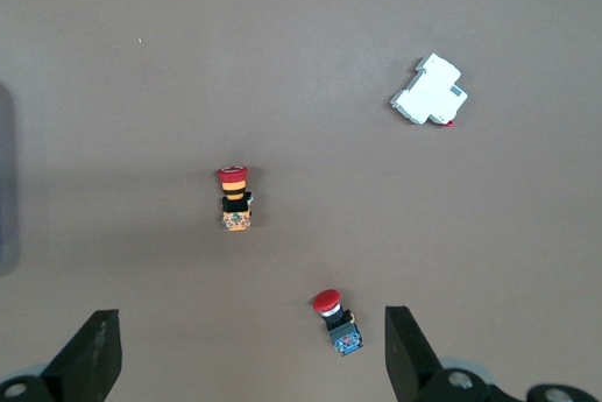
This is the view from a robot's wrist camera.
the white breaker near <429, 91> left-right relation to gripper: Right.
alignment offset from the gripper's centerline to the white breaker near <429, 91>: 19.1 centimeters to the right; 8.8 centimeters up.
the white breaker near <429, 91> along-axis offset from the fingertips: 38.8 centimeters.
